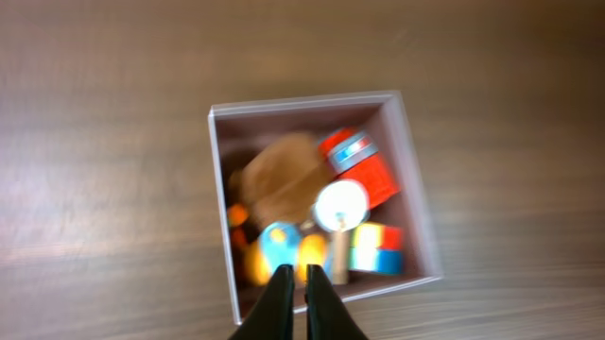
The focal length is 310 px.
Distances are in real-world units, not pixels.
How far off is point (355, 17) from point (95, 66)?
355 mm

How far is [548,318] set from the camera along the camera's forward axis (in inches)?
15.89

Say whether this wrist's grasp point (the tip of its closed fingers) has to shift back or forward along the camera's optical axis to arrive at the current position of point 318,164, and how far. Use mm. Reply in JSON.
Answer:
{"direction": "forward", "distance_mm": 210}

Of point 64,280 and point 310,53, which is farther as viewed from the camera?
point 310,53

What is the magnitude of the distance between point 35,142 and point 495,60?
25.21 inches

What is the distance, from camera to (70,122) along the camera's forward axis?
0.348m

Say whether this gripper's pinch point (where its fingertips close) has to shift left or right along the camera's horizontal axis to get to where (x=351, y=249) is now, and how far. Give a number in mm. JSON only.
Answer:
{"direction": "right", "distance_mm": 52}

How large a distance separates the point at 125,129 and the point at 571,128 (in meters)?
0.650

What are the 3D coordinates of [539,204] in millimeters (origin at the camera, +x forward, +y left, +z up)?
(441, -342, -49)

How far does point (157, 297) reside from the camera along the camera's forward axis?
0.325 meters

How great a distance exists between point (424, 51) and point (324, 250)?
13.43 inches

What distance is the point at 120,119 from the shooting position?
35.9cm

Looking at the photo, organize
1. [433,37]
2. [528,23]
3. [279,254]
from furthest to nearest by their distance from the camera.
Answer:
[528,23], [433,37], [279,254]

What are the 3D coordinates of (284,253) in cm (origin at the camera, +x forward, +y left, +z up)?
(31.4, 2.0, -8.5)

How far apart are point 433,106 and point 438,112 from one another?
0.012 meters

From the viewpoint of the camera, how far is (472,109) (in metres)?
0.456

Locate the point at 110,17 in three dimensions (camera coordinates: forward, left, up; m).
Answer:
(0.385, 0.245, 0.195)

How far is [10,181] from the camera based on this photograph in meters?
0.323

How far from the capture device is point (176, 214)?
13.67 inches

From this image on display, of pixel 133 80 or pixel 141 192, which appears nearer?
pixel 141 192

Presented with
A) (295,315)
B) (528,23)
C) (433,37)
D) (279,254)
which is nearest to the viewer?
(279,254)

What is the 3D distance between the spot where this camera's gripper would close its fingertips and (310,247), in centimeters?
23.7

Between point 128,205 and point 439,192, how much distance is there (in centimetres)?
38.7

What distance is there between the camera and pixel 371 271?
0.327m

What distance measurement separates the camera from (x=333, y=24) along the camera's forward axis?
0.444 m

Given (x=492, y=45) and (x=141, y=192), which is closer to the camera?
(x=141, y=192)

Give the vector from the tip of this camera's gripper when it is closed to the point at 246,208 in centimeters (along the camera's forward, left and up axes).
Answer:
(22.1, 5.8, -0.5)
